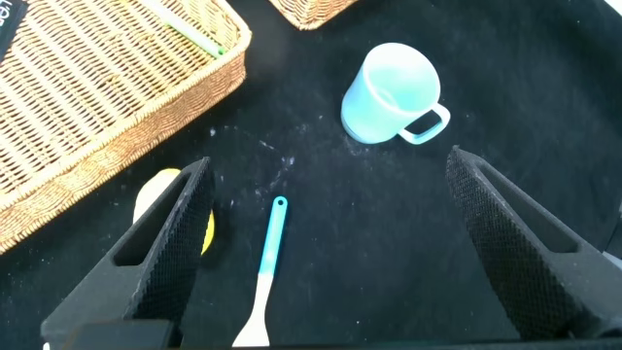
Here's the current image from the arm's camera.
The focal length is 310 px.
(1) How far into the scene is the spot at pixel (58, 242), counting from the camera in meters? Leave out the unit.
Solution: 0.280
(2) does the camera sit more than 0.63 m from the blue-handled spoon located at (269, 258)
Yes or no?
Solution: No
(3) Which is nearest the camera out of the spot at pixel (285, 74) and the spot at pixel (320, 323)?
Solution: spot at pixel (320, 323)
(4) Need the closer of the spot at pixel (515, 68) and the light blue mug located at (393, 83) to the camera.
Solution: light blue mug located at (393, 83)
(5) How far into the scene is the spot at pixel (330, 208), counting from the camera in meters? Leave out the unit.
Solution: 0.346
(6) Is the spot at pixel (58, 52) nearer than 0.5 m to the camera or not? Yes or no?
Solution: Yes
(7) How far does the camera sit from the spot at pixel (204, 83) in meters? Leave out the unit.
Solution: 0.298
